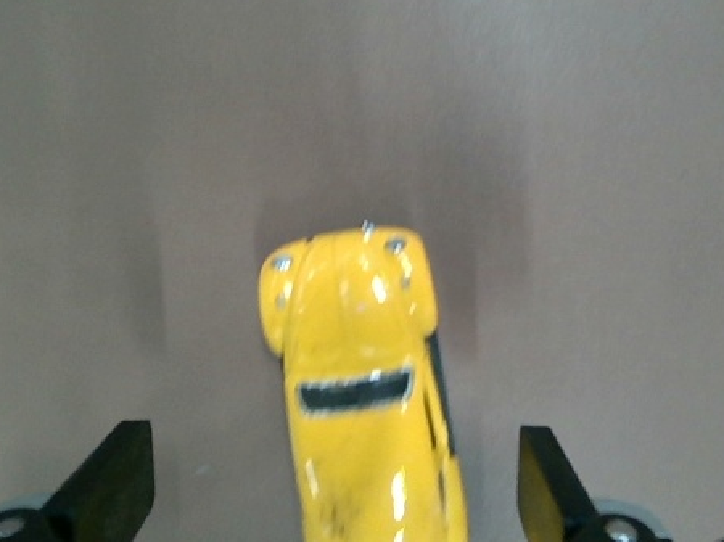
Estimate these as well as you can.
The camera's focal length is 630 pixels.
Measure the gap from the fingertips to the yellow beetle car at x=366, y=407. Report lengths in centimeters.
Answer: 1.9 centimeters
